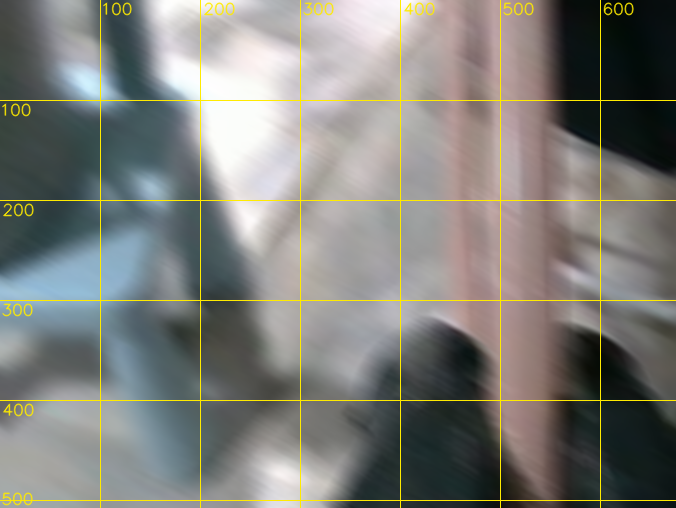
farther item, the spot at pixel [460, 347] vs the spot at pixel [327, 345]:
The spot at pixel [327, 345].
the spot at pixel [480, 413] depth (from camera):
2.7 inches.
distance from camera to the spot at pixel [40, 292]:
25.4 inches.
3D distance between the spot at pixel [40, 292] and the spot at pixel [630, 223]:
29.1 inches.
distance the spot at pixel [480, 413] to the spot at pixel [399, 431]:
0.3 inches.
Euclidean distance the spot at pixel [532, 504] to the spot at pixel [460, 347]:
0.8 inches.
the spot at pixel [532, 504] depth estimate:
2.6 inches.
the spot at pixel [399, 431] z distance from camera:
2.6 inches.
